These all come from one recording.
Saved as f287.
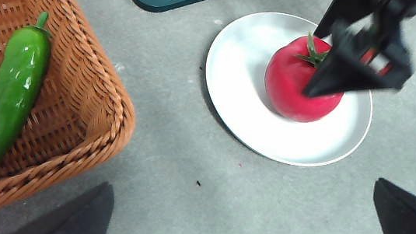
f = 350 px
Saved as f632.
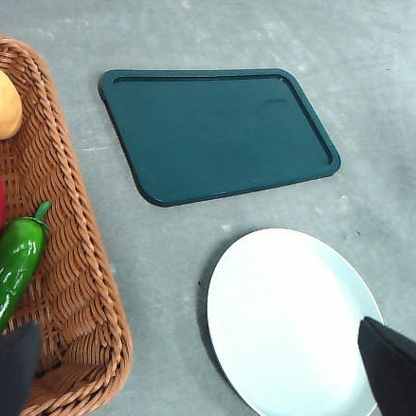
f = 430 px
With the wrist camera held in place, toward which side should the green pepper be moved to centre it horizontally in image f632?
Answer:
right
